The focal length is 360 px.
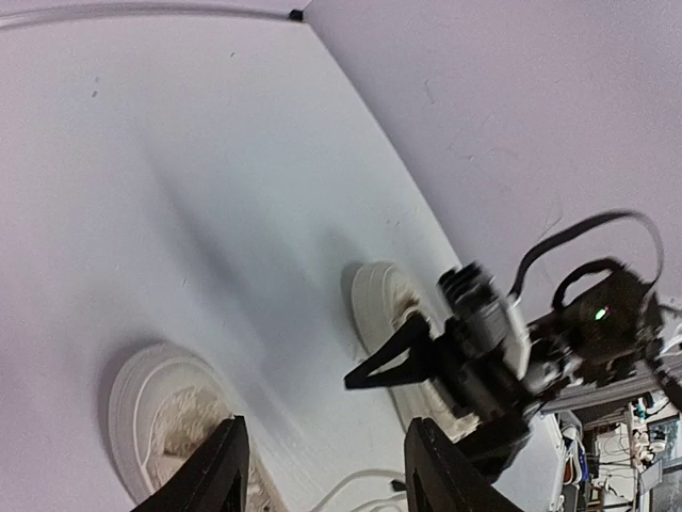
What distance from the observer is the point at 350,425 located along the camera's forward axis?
14.02 inches

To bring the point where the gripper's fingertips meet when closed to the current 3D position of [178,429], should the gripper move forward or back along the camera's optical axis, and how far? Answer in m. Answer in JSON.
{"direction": "forward", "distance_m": 0.111}

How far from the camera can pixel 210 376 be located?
0.755 feet

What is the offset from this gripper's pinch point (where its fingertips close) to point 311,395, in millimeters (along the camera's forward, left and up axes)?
(246, 20, -92)

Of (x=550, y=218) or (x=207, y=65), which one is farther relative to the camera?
(x=550, y=218)

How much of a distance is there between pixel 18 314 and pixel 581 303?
400 mm

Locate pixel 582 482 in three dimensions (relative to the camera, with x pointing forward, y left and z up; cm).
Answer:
(102.9, -103.0, -95.8)

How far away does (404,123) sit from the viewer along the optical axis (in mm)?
659

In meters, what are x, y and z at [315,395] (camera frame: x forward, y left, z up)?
(0.343, 0.016, -0.146)

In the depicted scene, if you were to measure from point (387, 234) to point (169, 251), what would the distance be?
0.329 meters

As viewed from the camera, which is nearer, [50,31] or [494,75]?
[50,31]

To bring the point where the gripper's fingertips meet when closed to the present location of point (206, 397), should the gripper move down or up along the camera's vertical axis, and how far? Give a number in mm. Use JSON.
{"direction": "down", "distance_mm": 48}

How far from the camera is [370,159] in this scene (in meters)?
0.582

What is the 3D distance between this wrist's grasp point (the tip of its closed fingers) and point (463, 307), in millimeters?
114

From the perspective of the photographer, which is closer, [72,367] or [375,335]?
[72,367]

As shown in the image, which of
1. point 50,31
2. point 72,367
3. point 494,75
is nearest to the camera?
point 72,367

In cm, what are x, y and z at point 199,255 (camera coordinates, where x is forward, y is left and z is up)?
(31.3, 11.9, -0.5)

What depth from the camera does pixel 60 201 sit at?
0.235 metres

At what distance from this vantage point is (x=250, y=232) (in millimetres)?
363

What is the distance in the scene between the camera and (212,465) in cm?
6.6

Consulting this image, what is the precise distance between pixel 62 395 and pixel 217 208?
0.223m

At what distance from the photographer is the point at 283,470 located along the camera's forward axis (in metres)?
0.285

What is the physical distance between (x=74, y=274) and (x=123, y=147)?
0.428 ft

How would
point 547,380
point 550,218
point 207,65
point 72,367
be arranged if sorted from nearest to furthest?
point 72,367, point 547,380, point 207,65, point 550,218

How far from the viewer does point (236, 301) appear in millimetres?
323

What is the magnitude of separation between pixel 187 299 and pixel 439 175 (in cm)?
53.2

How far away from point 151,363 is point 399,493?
332 mm
